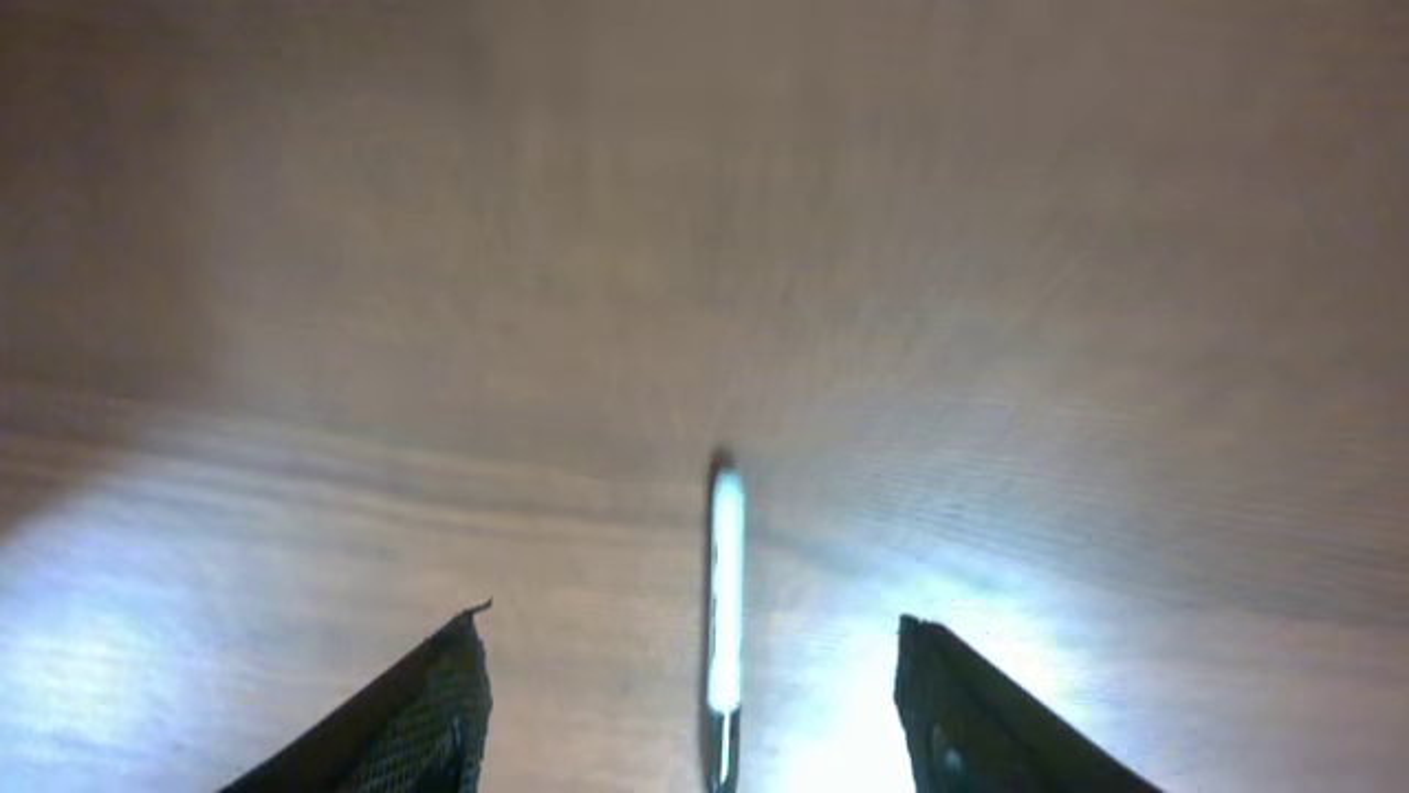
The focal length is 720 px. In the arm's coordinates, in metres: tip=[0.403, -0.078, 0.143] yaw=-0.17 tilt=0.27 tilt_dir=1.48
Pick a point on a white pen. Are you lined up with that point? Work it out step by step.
White pen: at (727, 487)
Spot straight below the gripper: (709, 424)
Error right in the image ~ 0.006 m
Error up in the image ~ -0.020 m
Image right, in the arm's axes = (cos(yaw), sin(yaw)) = (cos(-0.17), sin(-0.17)) = (0.986, -0.169)
Image up, in the arm's axes = (-sin(yaw), cos(yaw)) = (0.169, 0.986)
Move = error right * image right + error up * image up = 0.006 * (0.986, -0.169) + (-0.020) * (0.169, 0.986) = (0.003, -0.021) m
Target = tip + move = (0.403, -0.078) + (0.003, -0.021) = (0.406, -0.099) m
Length of the move = sqrt(0.003**2 + (-0.021)**2) = 0.021 m
Lined up (within 0.02 m)? 0.021 >= 0.02, so no
